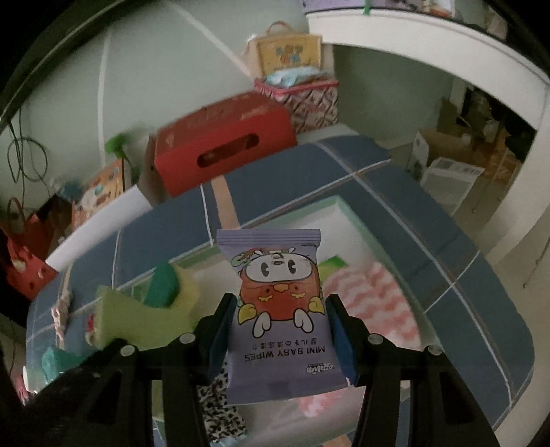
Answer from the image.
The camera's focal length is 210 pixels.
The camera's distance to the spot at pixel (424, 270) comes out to 8.1 inches.
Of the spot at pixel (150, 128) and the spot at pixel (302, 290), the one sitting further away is the spot at pixel (150, 128).
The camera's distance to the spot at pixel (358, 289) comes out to 6.0 inches.
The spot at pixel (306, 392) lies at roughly 3.2 inches from the camera.
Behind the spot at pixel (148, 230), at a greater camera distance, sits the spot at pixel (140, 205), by 2.3 inches.
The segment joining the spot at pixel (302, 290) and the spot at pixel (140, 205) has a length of 17.0 inches.
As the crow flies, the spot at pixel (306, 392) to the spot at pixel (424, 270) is 8.1 inches.
